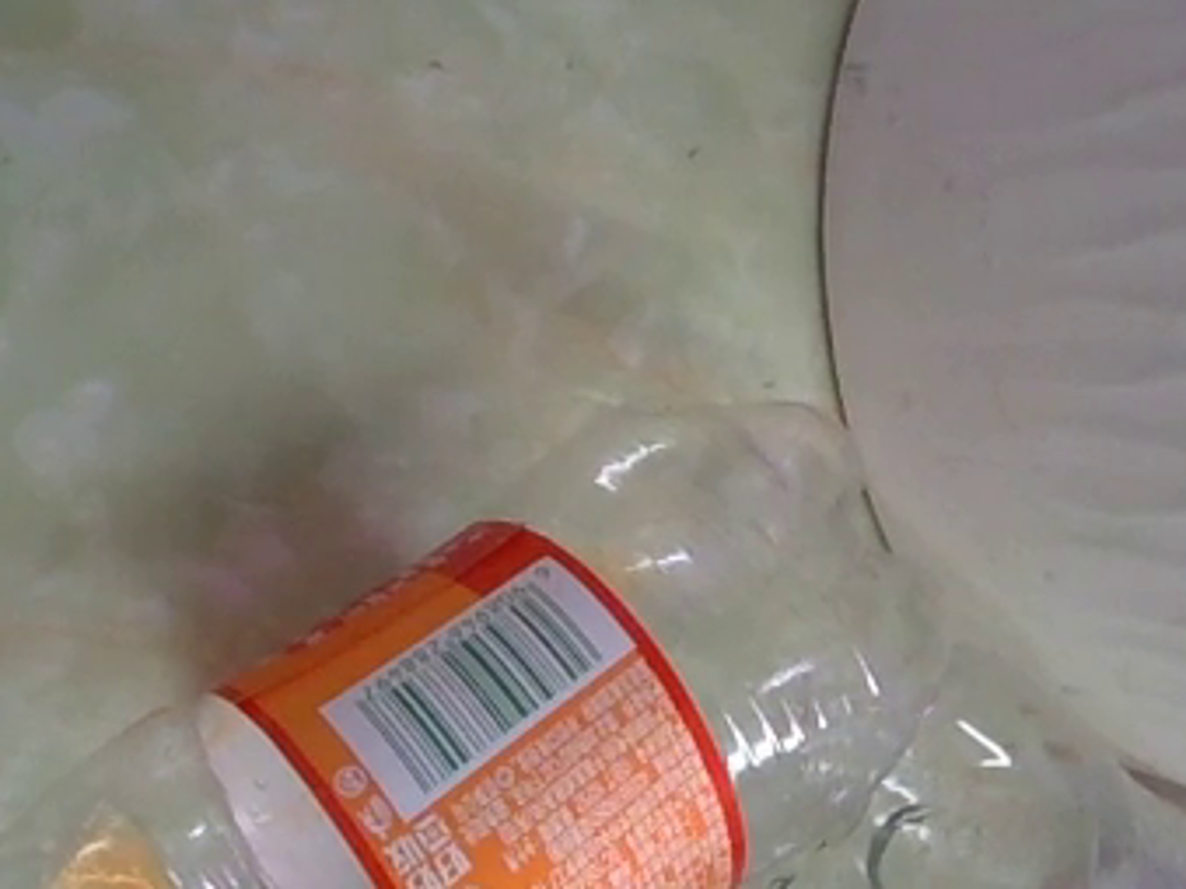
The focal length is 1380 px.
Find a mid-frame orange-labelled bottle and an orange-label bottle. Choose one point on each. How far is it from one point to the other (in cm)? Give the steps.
Mid-frame orange-labelled bottle: at (379, 866), depth ≈ 13.9 cm
Orange-label bottle: at (505, 750), depth ≈ 14.9 cm
Offset across the image ≈ 1.5 cm
Depth offset = 14.9 − 13.9 = 1.0 cm
Total distance = √(offset across the image² + depth offset²) = √(1.5² + 1.0²) = 1.8 cm
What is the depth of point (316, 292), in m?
0.198
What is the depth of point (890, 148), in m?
0.241
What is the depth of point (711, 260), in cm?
24.0
